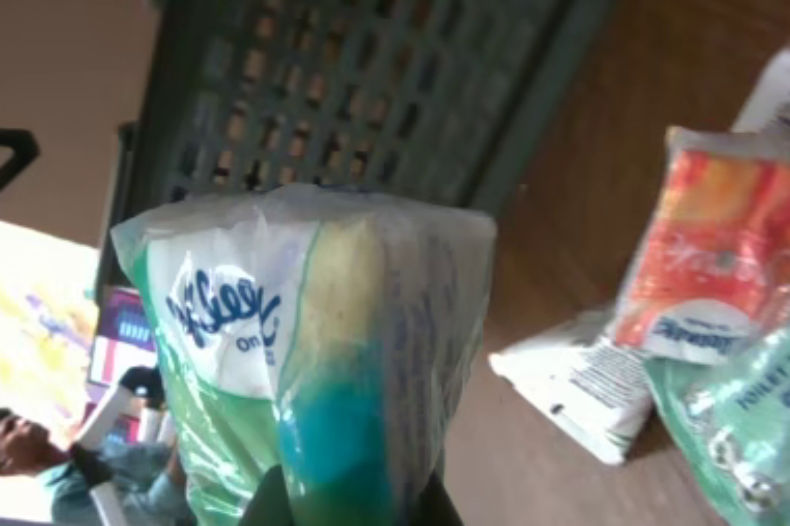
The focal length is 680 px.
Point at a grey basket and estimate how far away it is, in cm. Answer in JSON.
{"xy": [384, 13], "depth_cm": 43.8}
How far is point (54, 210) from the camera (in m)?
0.918
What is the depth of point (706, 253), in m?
0.208
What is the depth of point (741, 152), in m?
0.198
